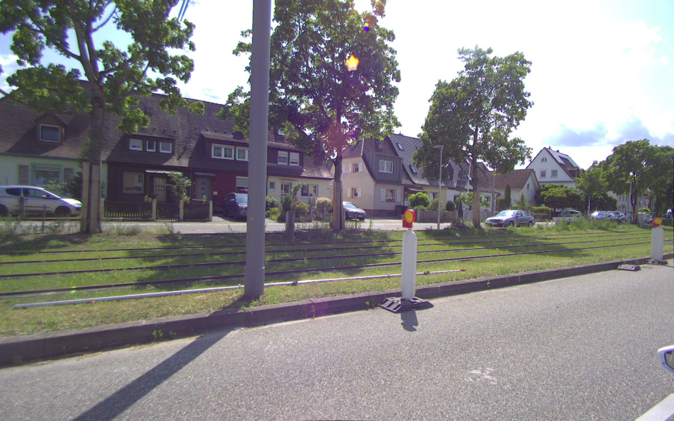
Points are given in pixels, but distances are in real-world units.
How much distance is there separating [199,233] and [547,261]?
1156 cm

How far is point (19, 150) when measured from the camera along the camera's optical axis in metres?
20.8

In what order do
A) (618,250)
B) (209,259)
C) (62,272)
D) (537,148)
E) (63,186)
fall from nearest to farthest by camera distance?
1. (62,272)
2. (209,259)
3. (618,250)
4. (63,186)
5. (537,148)

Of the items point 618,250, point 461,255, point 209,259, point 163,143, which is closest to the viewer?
point 209,259

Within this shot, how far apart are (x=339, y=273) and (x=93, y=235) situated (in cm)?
849

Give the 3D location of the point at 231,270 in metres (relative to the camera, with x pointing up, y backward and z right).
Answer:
(-1.20, -7.48, -2.34)

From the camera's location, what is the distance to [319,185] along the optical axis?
31947 mm

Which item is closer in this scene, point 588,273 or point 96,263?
point 96,263

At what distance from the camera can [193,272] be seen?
23.5 feet

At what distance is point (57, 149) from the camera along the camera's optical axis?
21.9 metres

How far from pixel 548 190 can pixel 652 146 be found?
42.6ft

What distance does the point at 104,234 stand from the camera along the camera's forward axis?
11.6 metres

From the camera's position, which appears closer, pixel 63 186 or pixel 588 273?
pixel 588 273

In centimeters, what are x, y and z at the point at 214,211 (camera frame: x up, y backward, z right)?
(16, -2651, -961)

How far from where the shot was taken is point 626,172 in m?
41.9

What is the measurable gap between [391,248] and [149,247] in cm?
767

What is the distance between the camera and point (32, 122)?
73.8 ft

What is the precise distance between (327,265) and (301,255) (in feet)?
5.75

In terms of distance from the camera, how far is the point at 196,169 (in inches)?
1026

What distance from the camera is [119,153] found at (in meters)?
23.9

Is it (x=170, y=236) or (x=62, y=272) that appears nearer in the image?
(x=62, y=272)

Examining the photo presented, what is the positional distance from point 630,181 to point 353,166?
111 feet

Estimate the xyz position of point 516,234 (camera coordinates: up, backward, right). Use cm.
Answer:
(-122, -1995, 1023)
